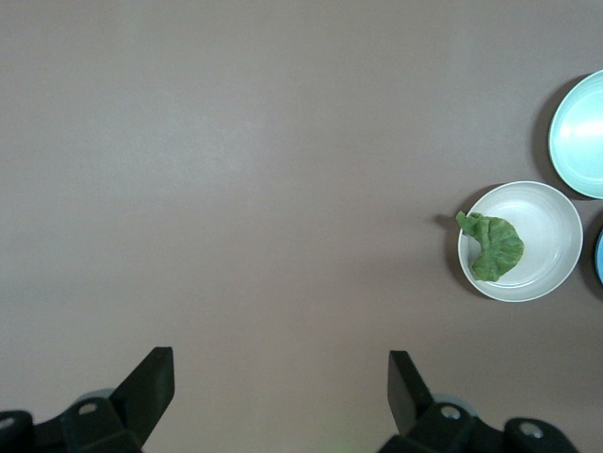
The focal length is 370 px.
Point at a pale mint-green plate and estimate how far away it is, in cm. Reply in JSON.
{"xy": [583, 132], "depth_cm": 56.6}
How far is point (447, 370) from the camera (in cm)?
64.4
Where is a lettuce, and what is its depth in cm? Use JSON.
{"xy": [495, 245], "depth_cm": 59.6}
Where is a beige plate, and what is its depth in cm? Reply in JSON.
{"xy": [542, 249], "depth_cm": 59.9}
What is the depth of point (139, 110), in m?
0.589
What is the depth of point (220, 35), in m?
0.568
